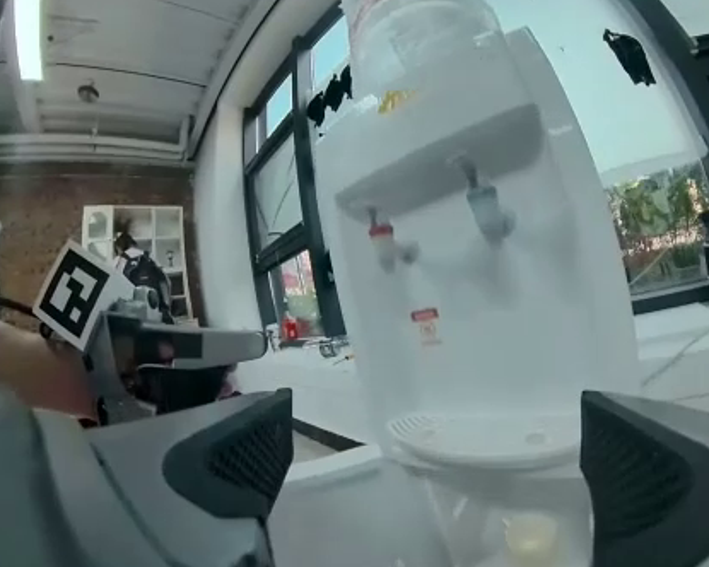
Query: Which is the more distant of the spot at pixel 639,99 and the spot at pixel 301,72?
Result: the spot at pixel 301,72
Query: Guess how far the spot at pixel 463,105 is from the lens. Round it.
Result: 0.20 meters
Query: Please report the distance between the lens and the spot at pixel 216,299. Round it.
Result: 2.31 meters
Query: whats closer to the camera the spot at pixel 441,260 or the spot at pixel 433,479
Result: the spot at pixel 441,260
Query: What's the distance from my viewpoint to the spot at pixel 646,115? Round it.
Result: 0.35 meters
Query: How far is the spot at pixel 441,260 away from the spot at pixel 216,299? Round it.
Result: 2.45 meters
